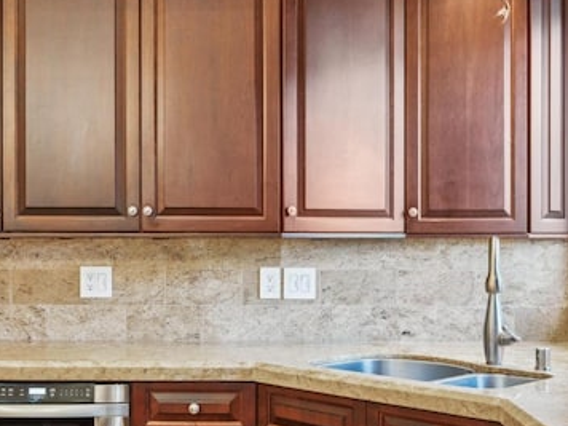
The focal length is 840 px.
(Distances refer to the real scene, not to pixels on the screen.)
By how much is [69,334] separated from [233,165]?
0.93m

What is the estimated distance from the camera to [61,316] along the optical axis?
3133mm

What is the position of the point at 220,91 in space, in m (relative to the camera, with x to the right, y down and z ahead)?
(-0.21, -0.41, 2.84)

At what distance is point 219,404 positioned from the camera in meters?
2.56

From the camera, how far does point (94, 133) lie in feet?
9.31

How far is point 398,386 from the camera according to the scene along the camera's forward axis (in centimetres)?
223

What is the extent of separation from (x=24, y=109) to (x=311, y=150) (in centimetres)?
98

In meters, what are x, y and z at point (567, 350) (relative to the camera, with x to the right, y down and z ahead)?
(0.97, 0.47, 2.89)

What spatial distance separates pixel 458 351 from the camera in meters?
2.83

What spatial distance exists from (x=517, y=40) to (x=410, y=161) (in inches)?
21.9

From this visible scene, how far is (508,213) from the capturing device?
114 inches

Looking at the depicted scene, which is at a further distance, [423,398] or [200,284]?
[200,284]

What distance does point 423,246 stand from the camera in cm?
317

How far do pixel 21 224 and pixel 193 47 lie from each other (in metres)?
0.84

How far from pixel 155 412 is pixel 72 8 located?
4.51ft

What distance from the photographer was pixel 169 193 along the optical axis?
2.83m

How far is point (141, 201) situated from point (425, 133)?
1000 millimetres

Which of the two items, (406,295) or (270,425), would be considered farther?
(406,295)

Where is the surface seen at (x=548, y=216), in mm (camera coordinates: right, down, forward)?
(920, 12, 2943)

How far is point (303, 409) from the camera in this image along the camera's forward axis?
245 centimetres
